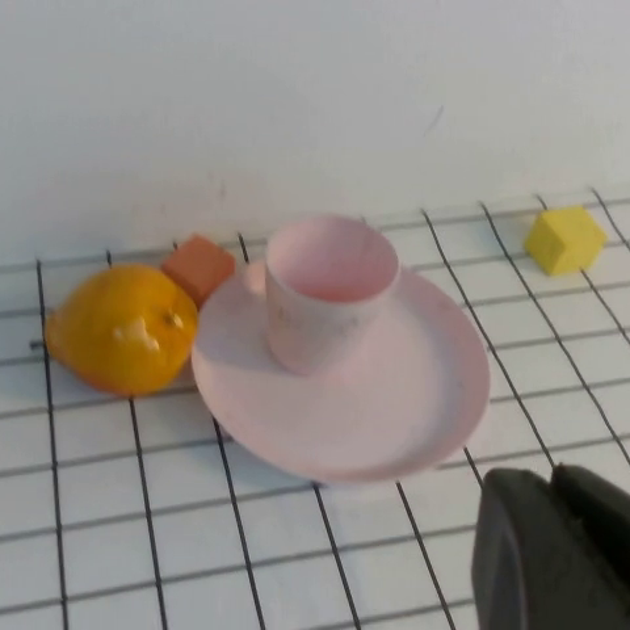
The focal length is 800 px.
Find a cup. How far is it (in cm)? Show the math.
Pixel: (331, 268)
Edge pixels: (332, 215), (332, 364)
Size in pixels = 364 - 215 = 149 px
Real size: about 9.4 cm
Depth = focal length * real size / size in pixels = 800 * 9.4 / 149 = 50.5 cm
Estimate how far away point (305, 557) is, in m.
0.447
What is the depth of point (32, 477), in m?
0.466
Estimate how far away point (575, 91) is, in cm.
58.1
